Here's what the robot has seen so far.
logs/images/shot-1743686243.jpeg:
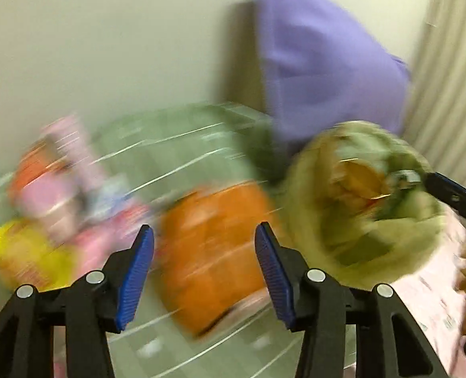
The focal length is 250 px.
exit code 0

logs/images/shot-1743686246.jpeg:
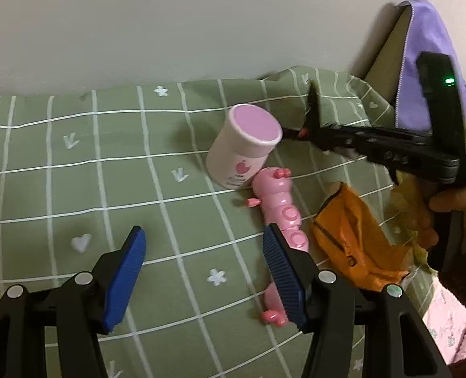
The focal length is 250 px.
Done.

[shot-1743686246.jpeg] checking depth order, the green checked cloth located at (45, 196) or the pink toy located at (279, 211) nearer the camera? green checked cloth
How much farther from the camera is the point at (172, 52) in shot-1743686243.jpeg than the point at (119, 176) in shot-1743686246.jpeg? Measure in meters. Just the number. 0.079
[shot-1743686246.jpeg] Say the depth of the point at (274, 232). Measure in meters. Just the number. 0.109
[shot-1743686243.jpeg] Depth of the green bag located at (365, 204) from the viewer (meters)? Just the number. 0.227
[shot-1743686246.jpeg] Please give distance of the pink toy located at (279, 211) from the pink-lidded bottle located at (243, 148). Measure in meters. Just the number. 0.064
